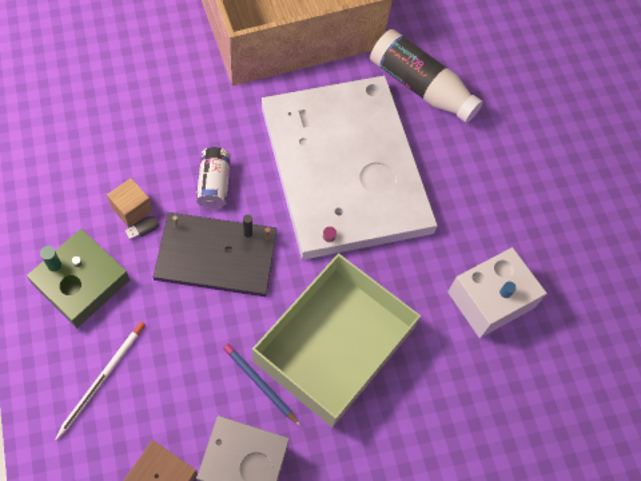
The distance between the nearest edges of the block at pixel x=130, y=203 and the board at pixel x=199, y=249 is 0.7in.
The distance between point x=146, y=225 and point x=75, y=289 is 4.0in.
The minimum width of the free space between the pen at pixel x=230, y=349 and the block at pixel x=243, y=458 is 0.9in.
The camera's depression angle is 64°.
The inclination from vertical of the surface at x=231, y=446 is 90°.
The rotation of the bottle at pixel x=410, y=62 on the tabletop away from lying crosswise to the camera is 42°.
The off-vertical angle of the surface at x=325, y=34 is 0°.
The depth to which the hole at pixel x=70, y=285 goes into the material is 0.7in.
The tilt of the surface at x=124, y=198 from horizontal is 0°.
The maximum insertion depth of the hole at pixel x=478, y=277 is 0.3in.
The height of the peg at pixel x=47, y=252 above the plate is 1.2in.
